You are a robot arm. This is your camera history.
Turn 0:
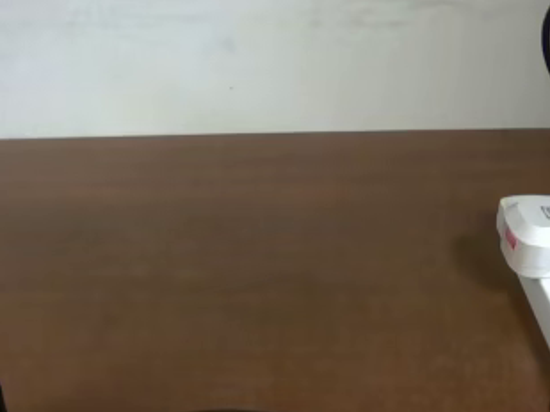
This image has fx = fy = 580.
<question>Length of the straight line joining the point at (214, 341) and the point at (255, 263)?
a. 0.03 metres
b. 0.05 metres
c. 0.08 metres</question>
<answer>c. 0.08 metres</answer>
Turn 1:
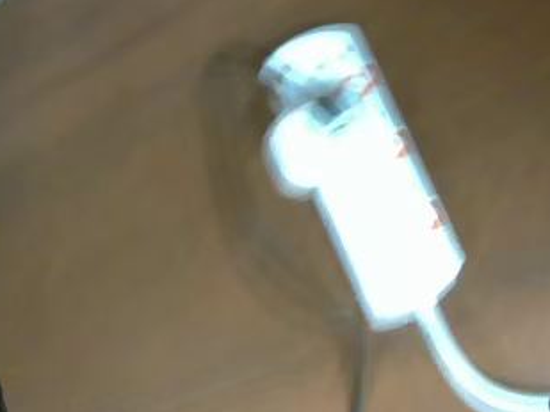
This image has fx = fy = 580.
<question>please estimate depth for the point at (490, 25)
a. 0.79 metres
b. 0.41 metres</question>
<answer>b. 0.41 metres</answer>
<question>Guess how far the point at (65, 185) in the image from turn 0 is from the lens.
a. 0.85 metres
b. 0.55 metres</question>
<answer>b. 0.55 metres</answer>
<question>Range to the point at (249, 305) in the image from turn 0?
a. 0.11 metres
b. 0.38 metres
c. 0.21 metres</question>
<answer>b. 0.38 metres</answer>
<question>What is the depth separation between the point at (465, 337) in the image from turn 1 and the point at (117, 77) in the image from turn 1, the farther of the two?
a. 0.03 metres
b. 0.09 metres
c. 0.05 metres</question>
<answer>b. 0.09 metres</answer>
